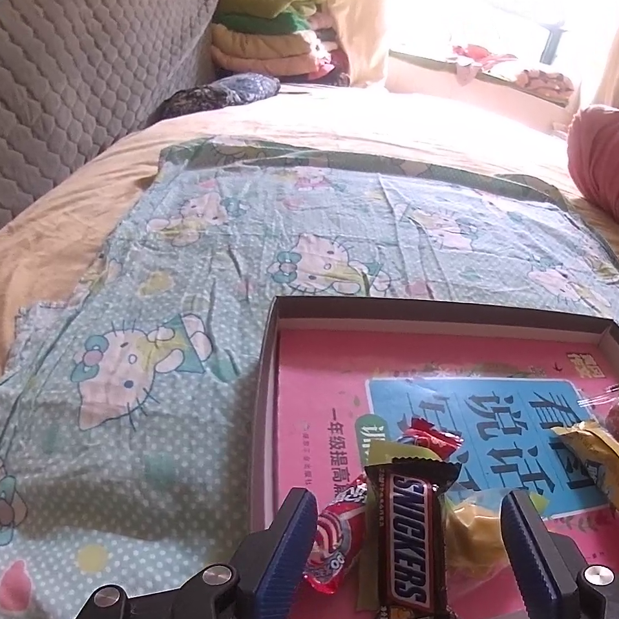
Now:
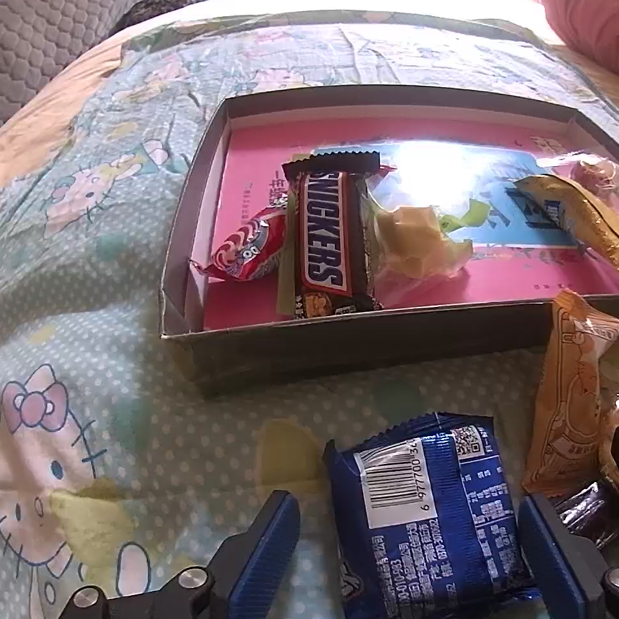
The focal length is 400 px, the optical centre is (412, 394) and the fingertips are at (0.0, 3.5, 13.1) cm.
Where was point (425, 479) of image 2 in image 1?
out of view
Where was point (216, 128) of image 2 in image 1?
[268, 339]
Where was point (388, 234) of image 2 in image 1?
[461, 539]
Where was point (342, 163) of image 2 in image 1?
[423, 469]
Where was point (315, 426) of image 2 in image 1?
out of view
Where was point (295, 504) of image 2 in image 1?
out of view
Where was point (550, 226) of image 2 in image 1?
[588, 483]
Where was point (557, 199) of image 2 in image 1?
[599, 461]
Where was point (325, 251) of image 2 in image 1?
[411, 571]
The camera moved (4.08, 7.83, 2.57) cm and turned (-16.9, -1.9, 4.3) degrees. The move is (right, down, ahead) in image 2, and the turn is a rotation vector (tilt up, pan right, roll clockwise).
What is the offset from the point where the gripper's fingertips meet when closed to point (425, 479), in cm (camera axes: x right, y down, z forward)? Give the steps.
Match in image 1: out of view, so can't triangulate
Estimated depth: about 11.9 cm
Right of the camera = (x - centre x) * depth / focal length = (425 - 412) * 11.9 / 400 = 0.4 cm
Down from the camera = (y - centre y) * depth / focal length = (479 - 394) * 11.9 / 400 = 2.5 cm
From the fingertips = (right, down, depth) - fingertips = (0.4, 2.5, 11.9) - (0.0, 3.5, 13.1) = (0.4, -1.0, -1.2) cm
Would the fingertips close on that exact spot? maybe
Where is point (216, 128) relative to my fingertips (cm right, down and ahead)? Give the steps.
Match in image 1: (268, 339)
Lens distortion: too large to triangulate
Estimated depth: about 18.9 cm
Right of the camera: about -12.5 cm
Down from the camera: about -16.9 cm
From the fingertips = (right, down, depth) - fingertips = (-12.5, -16.9, 18.9) - (0.0, 3.5, 13.1) = (-12.5, -20.4, 5.8) cm
Would the fingertips close on that exact spot? no
